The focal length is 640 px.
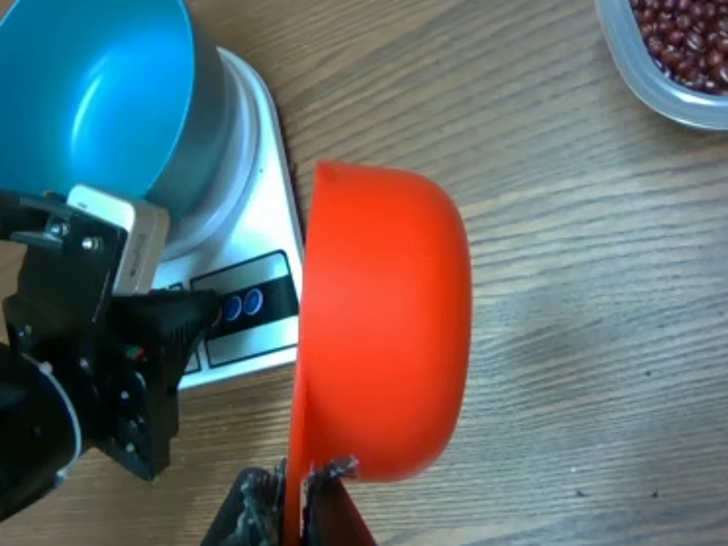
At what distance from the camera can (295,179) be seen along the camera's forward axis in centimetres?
39.1

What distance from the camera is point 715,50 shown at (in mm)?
275

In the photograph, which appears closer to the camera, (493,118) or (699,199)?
(699,199)

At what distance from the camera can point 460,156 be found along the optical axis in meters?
0.36

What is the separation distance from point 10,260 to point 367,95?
306 mm

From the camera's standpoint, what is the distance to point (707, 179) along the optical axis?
0.31 m

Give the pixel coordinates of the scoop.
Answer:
(381, 321)

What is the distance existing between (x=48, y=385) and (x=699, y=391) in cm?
28.7

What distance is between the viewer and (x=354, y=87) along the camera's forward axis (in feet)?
1.26

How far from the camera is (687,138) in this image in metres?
0.32

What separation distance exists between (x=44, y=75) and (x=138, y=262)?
0.20 meters

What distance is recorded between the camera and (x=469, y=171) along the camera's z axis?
35.3 centimetres

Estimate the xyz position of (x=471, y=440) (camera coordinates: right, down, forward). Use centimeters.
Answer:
(5.4, 8.6, 33.3)

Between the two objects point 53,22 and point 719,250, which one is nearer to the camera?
point 719,250

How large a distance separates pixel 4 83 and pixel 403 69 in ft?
0.79

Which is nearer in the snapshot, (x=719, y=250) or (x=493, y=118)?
(x=719, y=250)

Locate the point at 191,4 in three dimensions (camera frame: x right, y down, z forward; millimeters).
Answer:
(-123, -190, 440)

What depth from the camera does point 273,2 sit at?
16.35 inches
